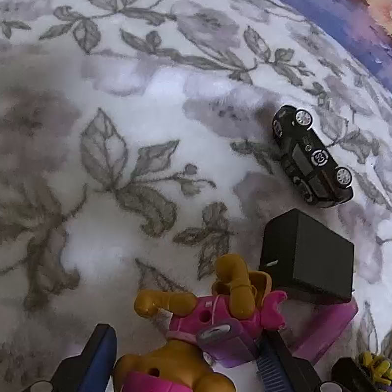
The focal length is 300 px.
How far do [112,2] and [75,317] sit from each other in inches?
9.46

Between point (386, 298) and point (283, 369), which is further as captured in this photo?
point (386, 298)

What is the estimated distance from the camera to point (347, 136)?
0.752ft

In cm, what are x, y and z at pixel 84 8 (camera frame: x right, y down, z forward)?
(-8.6, -15.8, 20.2)

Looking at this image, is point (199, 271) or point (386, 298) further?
point (386, 298)

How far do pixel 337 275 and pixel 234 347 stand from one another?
0.08 m

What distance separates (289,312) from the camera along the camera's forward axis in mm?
159

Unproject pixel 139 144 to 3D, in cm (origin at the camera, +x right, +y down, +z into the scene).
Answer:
(-3.1, -2.9, 16.6)

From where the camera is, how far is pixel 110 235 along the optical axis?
14.1cm

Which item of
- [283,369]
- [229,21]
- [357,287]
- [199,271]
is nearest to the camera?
[283,369]

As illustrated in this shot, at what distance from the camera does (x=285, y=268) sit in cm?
14.2

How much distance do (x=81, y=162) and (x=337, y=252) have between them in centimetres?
14.6

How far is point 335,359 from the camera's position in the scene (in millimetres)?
158

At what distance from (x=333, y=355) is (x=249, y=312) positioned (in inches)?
4.35

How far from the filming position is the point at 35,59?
0.544ft

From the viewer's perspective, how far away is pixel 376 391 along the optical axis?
0.370ft

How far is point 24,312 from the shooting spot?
11.2 cm
